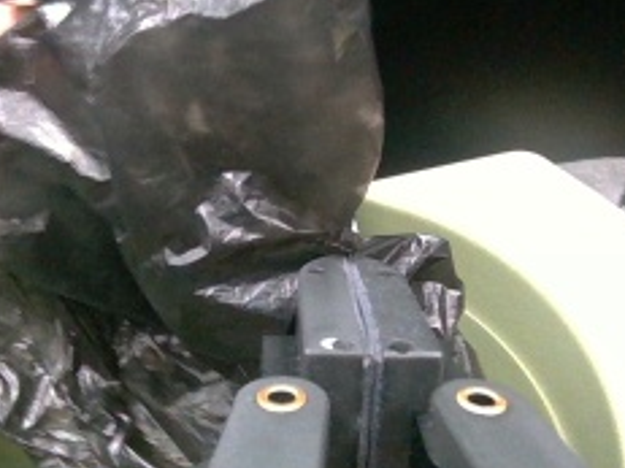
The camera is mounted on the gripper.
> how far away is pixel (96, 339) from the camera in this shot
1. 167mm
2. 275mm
1
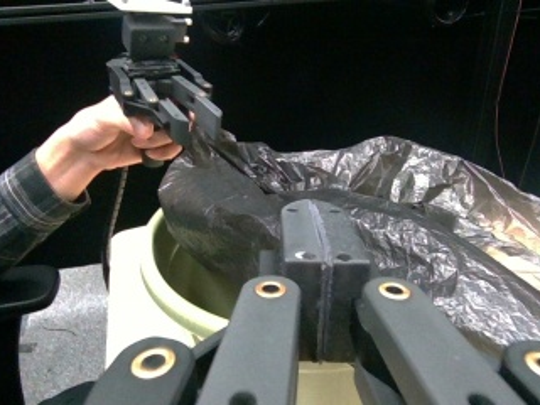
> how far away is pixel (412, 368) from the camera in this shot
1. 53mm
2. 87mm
1
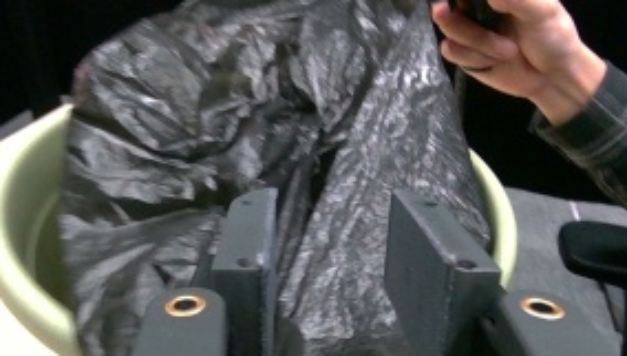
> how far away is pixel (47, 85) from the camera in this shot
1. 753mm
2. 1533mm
2
